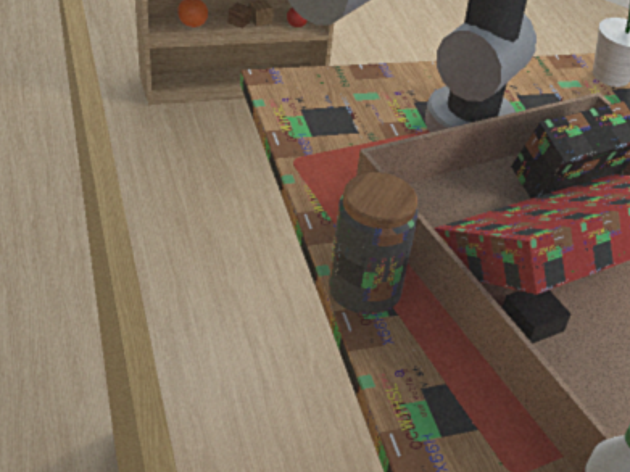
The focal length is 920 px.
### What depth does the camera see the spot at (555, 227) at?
96.2 centimetres

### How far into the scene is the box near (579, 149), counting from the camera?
115.6 centimetres

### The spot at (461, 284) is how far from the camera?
101.5 centimetres

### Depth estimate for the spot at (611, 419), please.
95.5 centimetres

